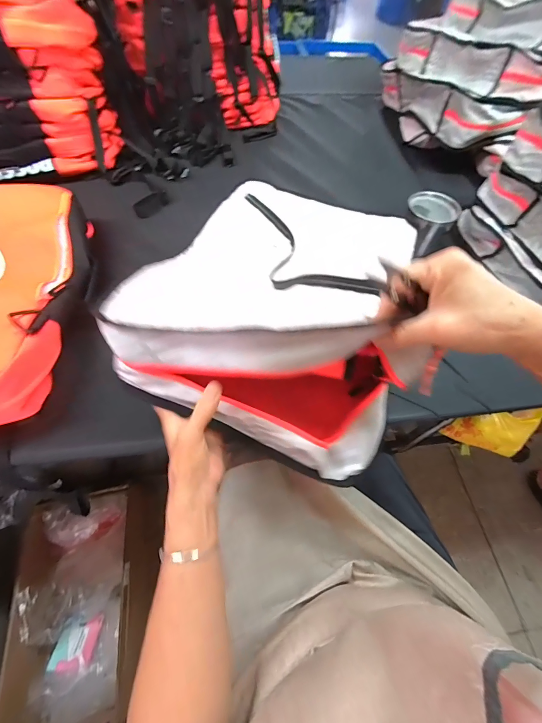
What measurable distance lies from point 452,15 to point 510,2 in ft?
0.441

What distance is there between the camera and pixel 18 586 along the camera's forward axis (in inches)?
26.51

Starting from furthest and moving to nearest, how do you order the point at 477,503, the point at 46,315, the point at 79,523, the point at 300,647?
the point at 477,503
the point at 79,523
the point at 46,315
the point at 300,647

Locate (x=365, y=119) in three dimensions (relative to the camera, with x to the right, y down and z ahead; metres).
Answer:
(0.305, -0.782, 0.981)

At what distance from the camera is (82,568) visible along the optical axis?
821mm

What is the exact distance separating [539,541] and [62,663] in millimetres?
1485

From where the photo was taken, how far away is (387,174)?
846mm

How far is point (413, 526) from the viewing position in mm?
451

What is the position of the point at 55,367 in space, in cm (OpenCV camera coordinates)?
(-31.6, 0.8, 44.4)

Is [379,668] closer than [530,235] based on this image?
Yes

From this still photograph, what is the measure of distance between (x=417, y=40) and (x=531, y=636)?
70.88 inches

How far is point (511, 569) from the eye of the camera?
1023 mm

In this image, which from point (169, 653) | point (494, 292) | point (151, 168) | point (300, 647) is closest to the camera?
point (494, 292)

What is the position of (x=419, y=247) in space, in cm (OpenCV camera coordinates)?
(32.7, -25.0, 66.5)

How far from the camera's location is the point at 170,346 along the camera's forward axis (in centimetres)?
31.0

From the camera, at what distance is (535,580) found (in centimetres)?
101.3

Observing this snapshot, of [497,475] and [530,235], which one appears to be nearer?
[530,235]

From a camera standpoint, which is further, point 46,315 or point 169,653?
point 46,315

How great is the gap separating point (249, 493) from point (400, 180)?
2.887 ft

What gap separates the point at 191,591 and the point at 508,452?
838mm

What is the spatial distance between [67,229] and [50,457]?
1.330 feet

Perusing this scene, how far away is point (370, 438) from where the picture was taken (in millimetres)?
369

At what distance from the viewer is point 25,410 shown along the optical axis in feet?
1.365
